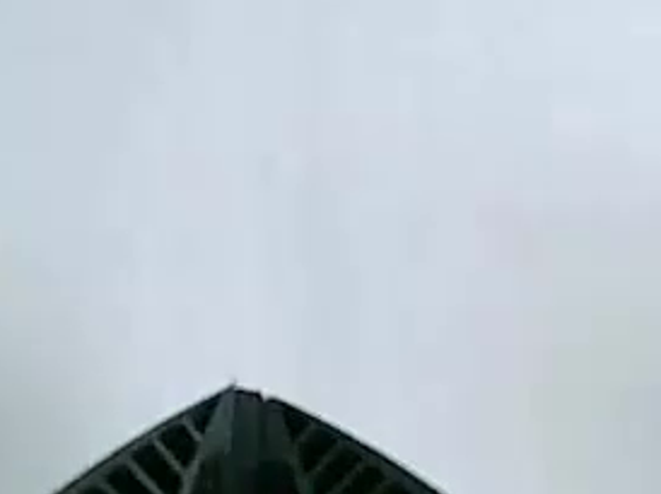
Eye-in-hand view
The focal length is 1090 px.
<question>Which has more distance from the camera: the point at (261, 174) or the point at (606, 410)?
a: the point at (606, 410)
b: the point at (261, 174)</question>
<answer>b</answer>
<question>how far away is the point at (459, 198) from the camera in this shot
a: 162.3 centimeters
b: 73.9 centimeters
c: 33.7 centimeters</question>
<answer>c</answer>
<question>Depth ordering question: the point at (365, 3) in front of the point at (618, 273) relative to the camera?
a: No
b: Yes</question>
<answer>a</answer>
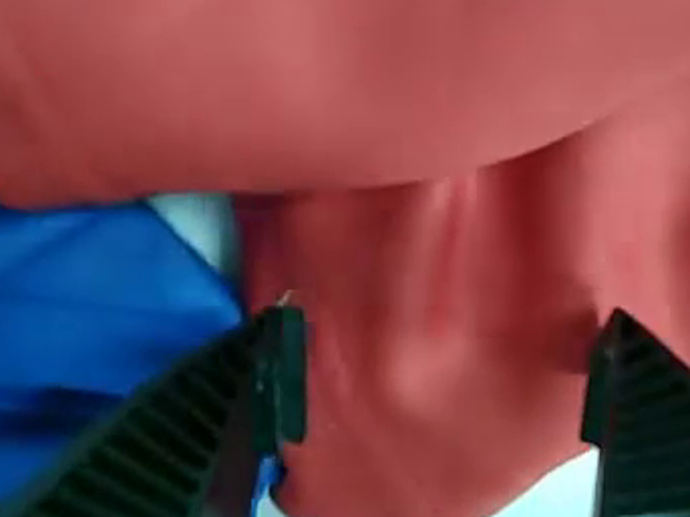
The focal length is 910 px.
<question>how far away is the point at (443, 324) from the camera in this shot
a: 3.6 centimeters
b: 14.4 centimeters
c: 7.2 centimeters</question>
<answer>b</answer>
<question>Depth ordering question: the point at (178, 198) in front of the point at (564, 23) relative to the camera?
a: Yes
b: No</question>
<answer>b</answer>
